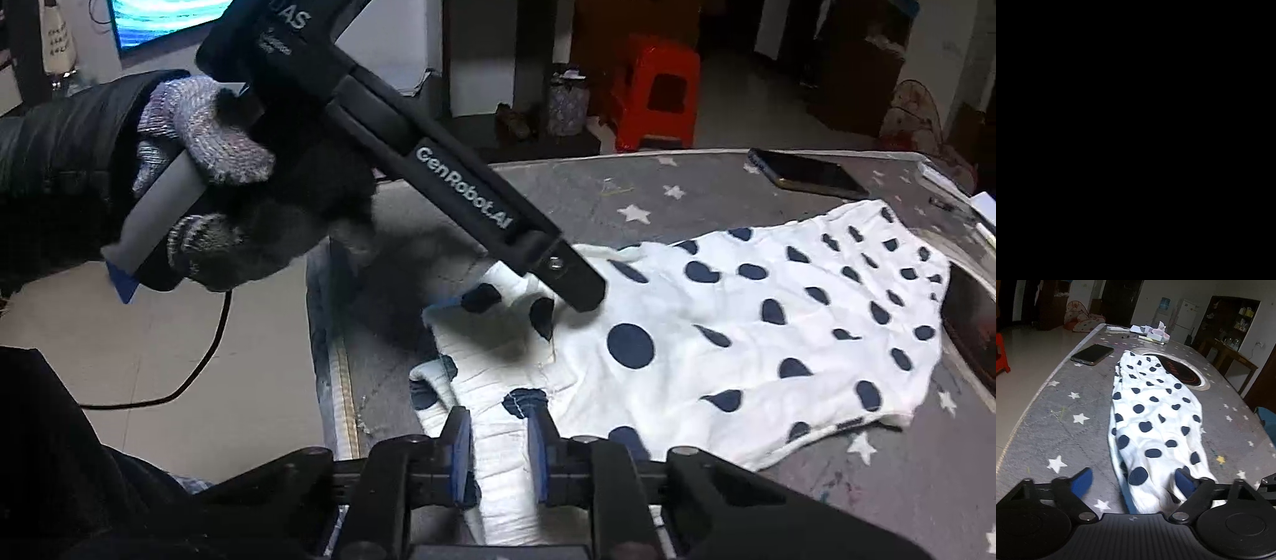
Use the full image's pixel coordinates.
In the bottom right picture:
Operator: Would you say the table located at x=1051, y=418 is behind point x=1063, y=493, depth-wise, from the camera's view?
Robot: yes
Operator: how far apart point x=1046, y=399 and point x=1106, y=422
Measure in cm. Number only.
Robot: 12.5
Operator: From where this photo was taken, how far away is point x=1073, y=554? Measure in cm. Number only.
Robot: 3.5
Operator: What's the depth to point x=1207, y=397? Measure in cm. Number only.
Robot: 45.8
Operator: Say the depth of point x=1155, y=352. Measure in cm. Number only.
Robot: 66.3
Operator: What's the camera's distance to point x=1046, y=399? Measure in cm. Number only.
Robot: 26.3
